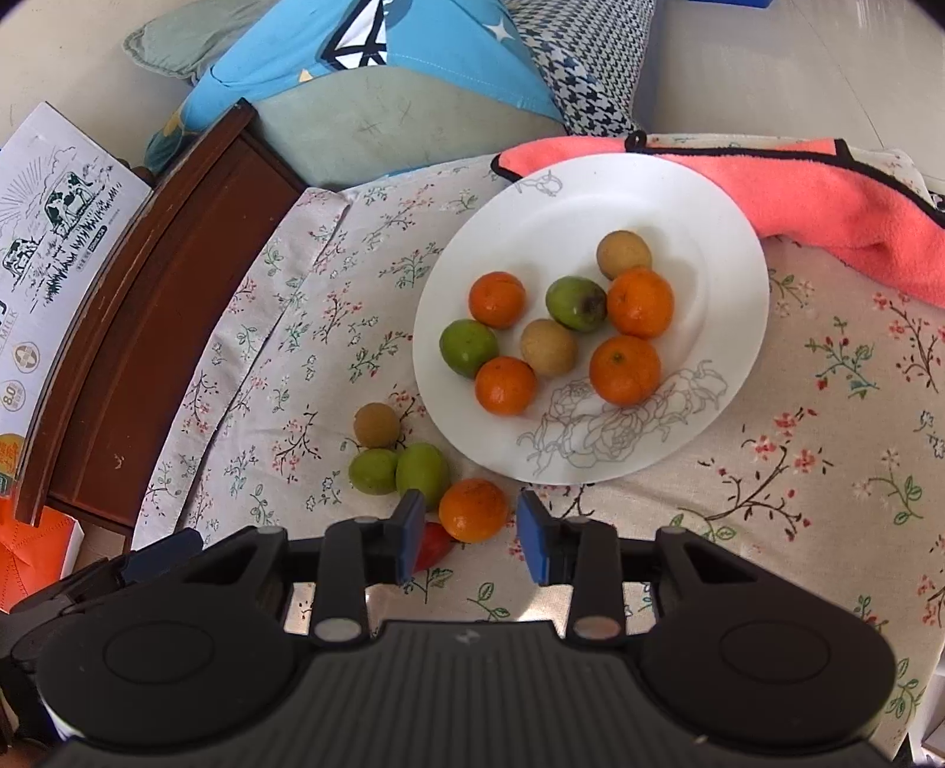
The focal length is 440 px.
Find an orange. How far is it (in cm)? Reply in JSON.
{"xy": [473, 510], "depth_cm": 19.2}
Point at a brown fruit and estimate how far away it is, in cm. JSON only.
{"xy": [377, 424], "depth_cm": 24.8}
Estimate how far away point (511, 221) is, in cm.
27.3
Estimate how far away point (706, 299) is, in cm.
18.6
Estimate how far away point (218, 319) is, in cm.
41.5
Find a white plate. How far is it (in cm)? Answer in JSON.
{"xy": [697, 213], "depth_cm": 19.7}
